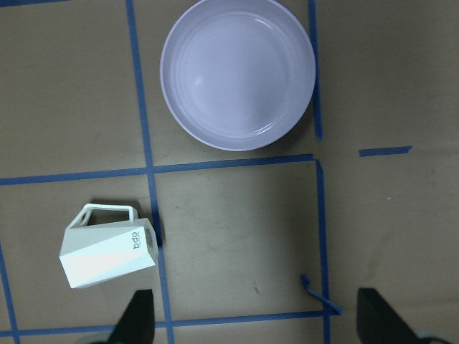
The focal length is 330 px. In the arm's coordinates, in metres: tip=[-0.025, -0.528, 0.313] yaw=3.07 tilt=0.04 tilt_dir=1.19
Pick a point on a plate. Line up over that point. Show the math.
Plate: pixel (238, 66)
Where the gripper would land: (243, 180)
Offset right in the image ~ -0.005 m
Offset up in the image ~ 0.157 m
Image right, in the arm's axes = (cos(yaw), sin(yaw)) = (cos(3.07), sin(3.07)) = (-0.997, 0.072)
Image up, in the arm's axes = (-sin(yaw), cos(yaw)) = (-0.072, -0.997)
Move = offset right * image right + offset up * image up = -0.005 * (-0.997, 0.072) + 0.157 * (-0.072, -0.997) = (-0.006, -0.157) m
New position = tip + move = (-0.025, -0.528) + (-0.006, -0.157) = (-0.031, -0.685) m
Length of the move = sqrt((-0.006)**2 + (-0.157)**2) = 0.157 m
Already lined up (within 0.02 m)? 0.157 >= 0.02, so no
